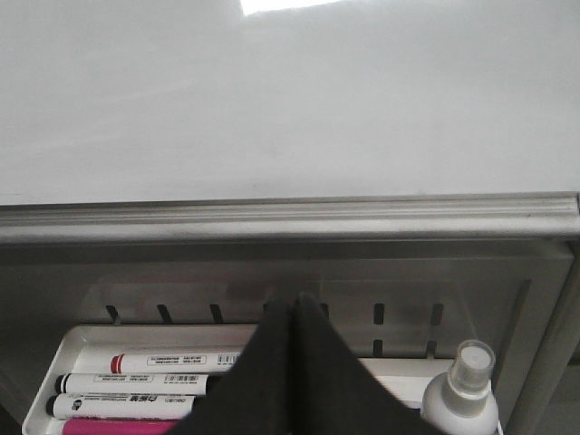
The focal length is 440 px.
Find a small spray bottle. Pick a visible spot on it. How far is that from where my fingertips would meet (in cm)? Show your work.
Where the fingertips would meet: at (296, 328), depth ~ 11.7 cm
Small spray bottle: at (461, 395), depth ~ 25.7 cm
Forward = object depth - fingertip depth = 25.7 - 11.7 = 14.0 cm
Right of the fingertips ~ 9.6 cm
Down from the fingertips ~ 7.6 cm
Total distance = sqrt(forward**2 + right**2 + down**2) = sqrt(14.0**2 + 9.6**2 + 7.6**2) = 18.6 cm
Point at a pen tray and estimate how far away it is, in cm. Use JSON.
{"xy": [53, 372], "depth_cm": 32.6}
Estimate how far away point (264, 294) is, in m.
0.330
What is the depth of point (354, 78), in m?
0.222
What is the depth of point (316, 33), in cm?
22.5
